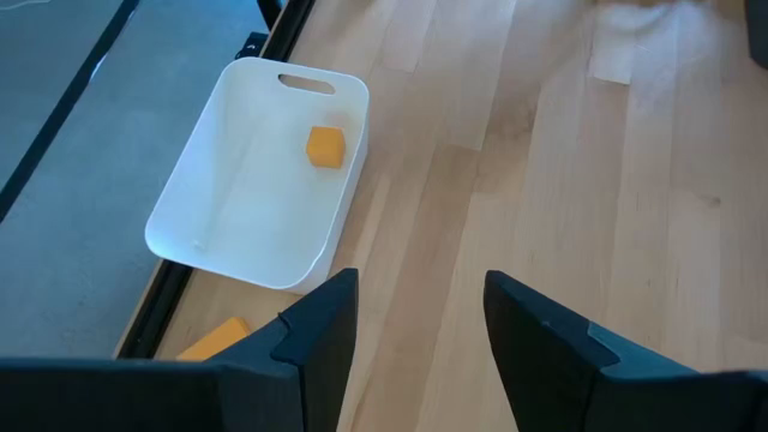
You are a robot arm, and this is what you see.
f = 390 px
The real-world width of the block @ (327, 148) is close to 3.7 centimetres.
The white bin @ (246, 222) and the block @ (327, 148) sit about 11.2 centimetres from each other.
The camera is separated from the white bin @ (246, 222) by 39.5 centimetres.
